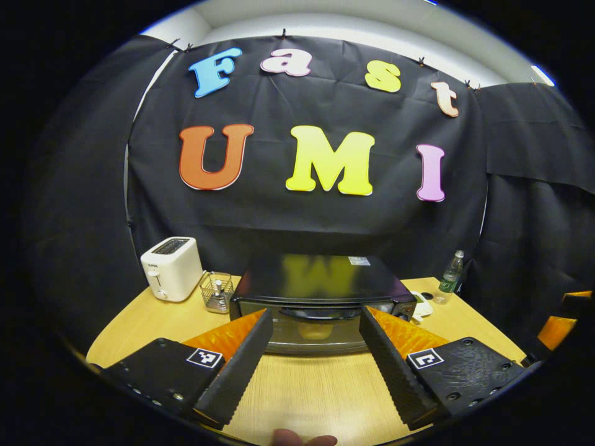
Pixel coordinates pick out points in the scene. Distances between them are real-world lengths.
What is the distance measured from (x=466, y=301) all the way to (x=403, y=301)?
38.31 inches

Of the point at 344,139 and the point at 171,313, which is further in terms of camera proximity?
the point at 344,139

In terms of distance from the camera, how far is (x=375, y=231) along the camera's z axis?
76.8cm

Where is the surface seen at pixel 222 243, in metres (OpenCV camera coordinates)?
(-0.304, 0.093, 0.758)

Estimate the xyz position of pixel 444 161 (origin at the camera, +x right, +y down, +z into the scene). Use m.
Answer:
(0.686, -0.345, 0.706)

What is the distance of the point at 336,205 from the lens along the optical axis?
2.506ft

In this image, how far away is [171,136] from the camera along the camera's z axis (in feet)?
2.064

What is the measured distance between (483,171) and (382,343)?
1.207 meters

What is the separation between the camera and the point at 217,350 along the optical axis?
0.080m

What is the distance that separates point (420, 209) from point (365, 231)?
0.924 ft

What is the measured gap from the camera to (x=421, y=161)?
714mm

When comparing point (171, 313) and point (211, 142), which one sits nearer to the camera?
point (171, 313)

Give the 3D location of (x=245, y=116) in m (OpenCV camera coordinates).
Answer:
(-0.227, -0.489, 0.677)

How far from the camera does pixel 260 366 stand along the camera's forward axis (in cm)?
30.5

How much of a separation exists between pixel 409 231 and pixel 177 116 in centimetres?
118.0

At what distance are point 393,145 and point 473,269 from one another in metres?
0.887

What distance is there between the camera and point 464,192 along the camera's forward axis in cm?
72.4

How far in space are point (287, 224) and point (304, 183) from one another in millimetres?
192

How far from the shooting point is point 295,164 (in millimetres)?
738

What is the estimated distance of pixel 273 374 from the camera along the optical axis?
28.6cm

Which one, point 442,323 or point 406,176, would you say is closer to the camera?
point 442,323
